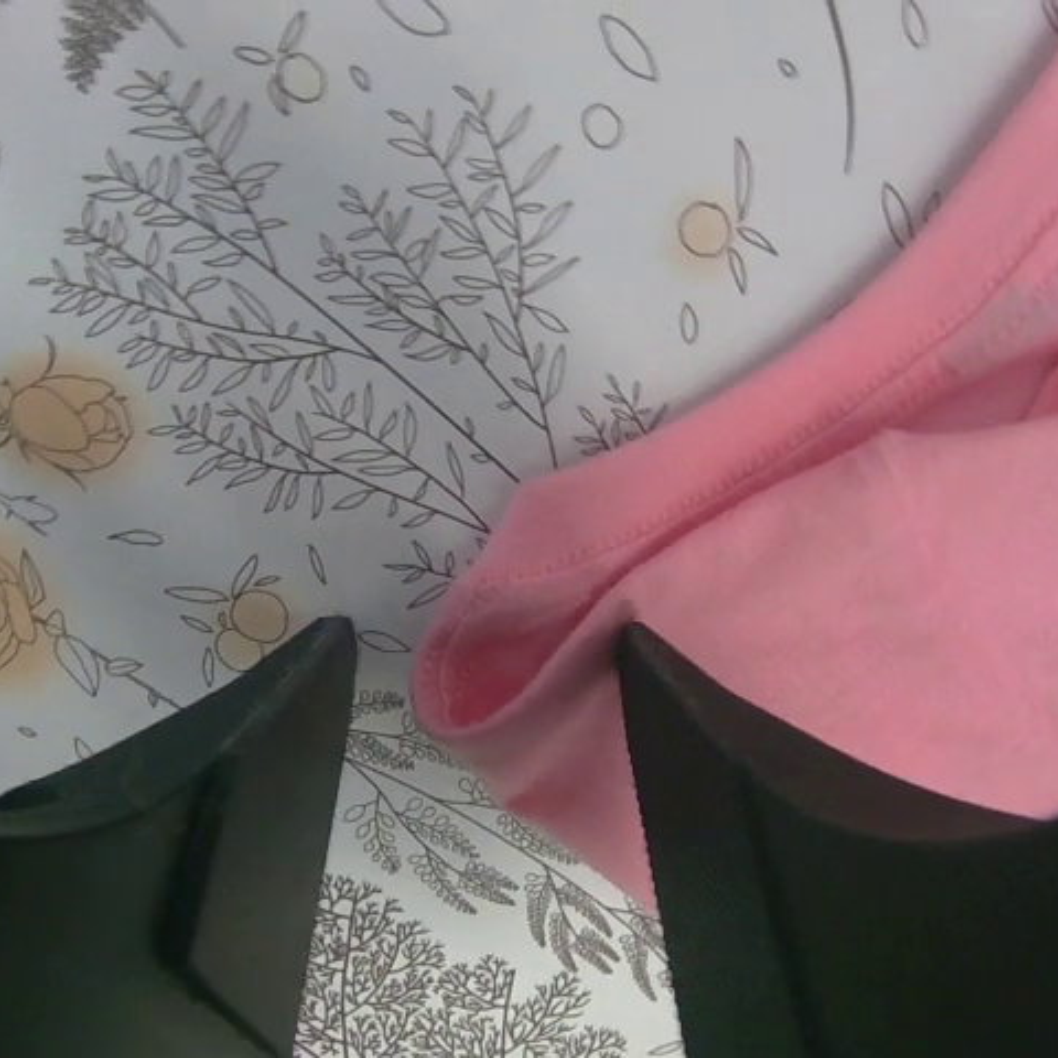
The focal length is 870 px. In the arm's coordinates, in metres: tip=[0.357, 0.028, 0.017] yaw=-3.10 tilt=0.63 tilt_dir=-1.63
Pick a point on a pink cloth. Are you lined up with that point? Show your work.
Pink cloth: pixel (929, 538)
Going straight down, the gripper lands at: (479, 641)
Gap right in the picture ≈ 0.073 m
Gap up in the picture ≈ 0.020 m
Picture right, in the arm's axes = (cos(yaw), sin(yaw)) = (cos(-3.10), sin(-3.10)) = (-0.999, -0.042)
Picture up, in the arm's axes = (-sin(yaw), cos(yaw)) = (0.042, -0.999)
Move = gap right · picture right + gap up · picture up = 0.073 · (-0.999, -0.042) + 0.020 · (0.042, -0.999) = (-0.072, -0.023) m
Target = tip + move = (0.357, 0.028) + (-0.072, -0.023) = (0.285, 0.005) m
Length of the move = √((-0.072)² + (-0.023)²) = 0.076 m
Lined up (within 0.02 m)? 0.076 ≥ 0.02, so no
